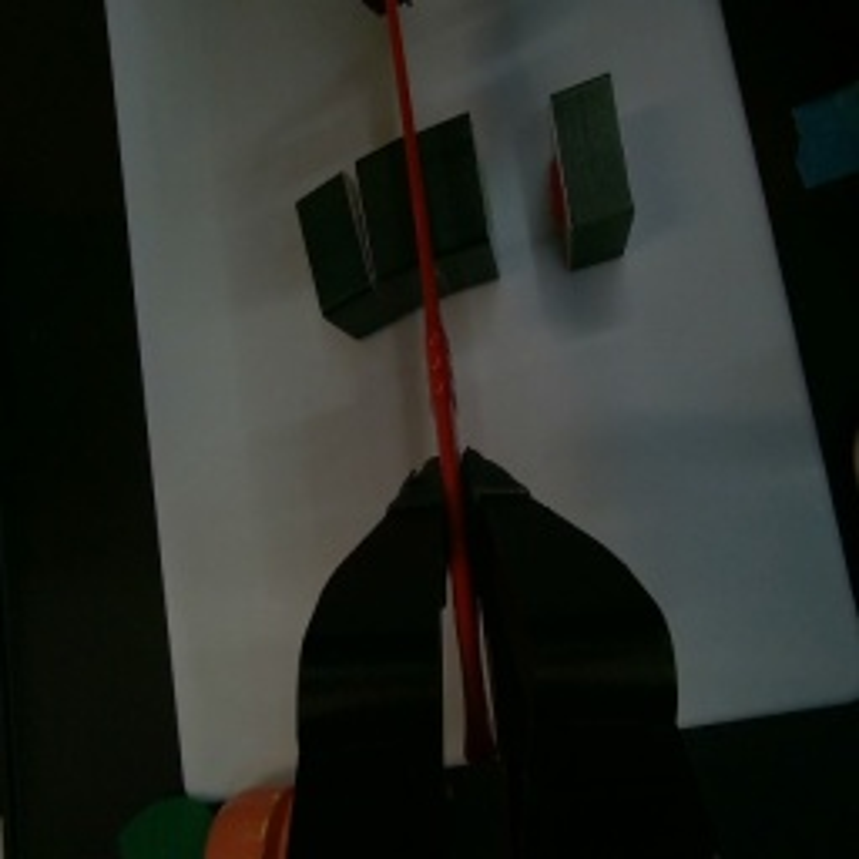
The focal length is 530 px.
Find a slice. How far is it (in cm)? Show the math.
Position in the image: (588, 169)
Endpoints: (563, 175), (626, 169)
Size in the image = √((626 - 563)² + (175 - 169)²) = 63 px
Physical size ≈ 2.0 cm
Distance = focal length · physical size / size in the image = 530 · 2.0 / 63 = 16.8 cm
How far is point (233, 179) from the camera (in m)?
0.244
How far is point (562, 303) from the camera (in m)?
0.208
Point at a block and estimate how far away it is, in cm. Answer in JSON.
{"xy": [397, 229], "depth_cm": 18.0}
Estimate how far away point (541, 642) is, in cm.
7.3
